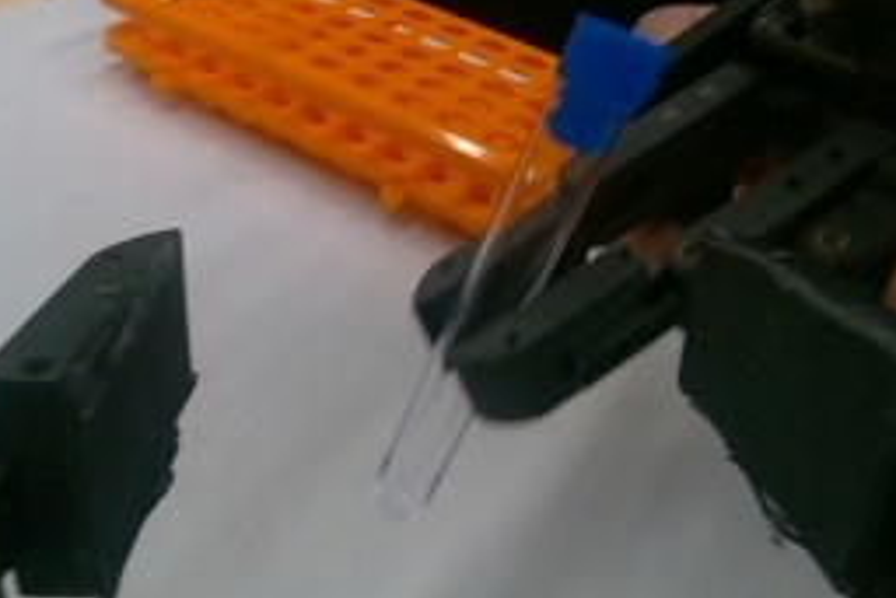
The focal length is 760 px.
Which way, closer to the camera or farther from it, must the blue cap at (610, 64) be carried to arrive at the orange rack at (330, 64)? Farther
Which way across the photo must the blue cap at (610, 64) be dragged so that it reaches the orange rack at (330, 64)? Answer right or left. Left
